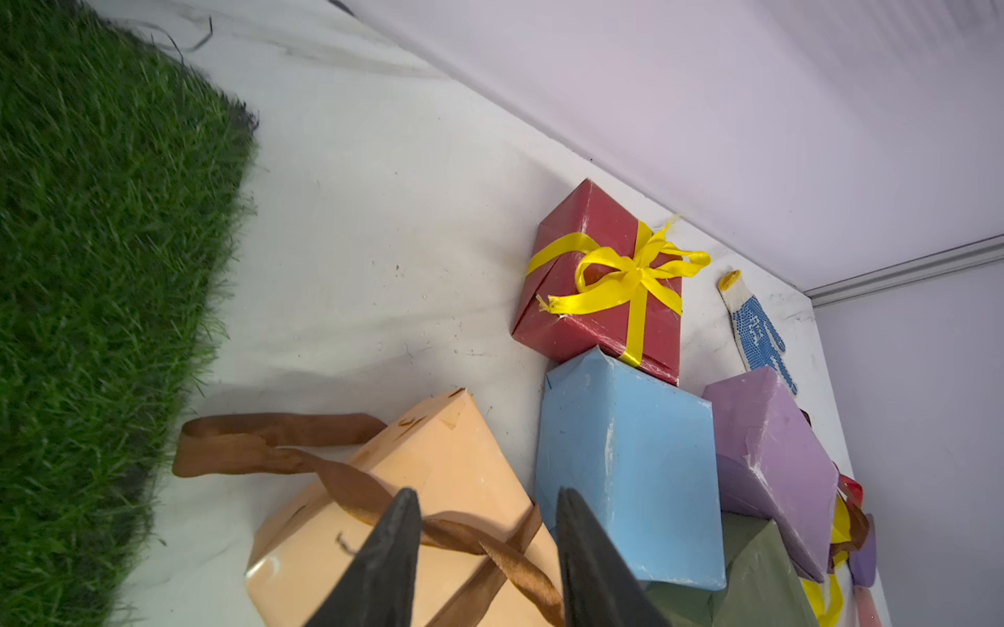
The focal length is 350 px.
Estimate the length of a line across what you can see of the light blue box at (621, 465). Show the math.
True span ≈ 14.7 cm
Endpoints: (536, 458), (717, 474)
Span in pixels = √((717 - 536)² + (474 - 458)²) = 182 px
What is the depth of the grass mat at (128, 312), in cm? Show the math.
True span ≈ 28.3 cm
Endpoints: (128, 32), (128, 573)
Span in pixels = 573 - 32 = 541 px
Depth = focal length · true span / span in pixels = 350 · 28.3 / 541 = 18.3 cm
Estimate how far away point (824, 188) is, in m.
0.51
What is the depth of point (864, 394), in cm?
65.3
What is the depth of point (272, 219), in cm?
24.6
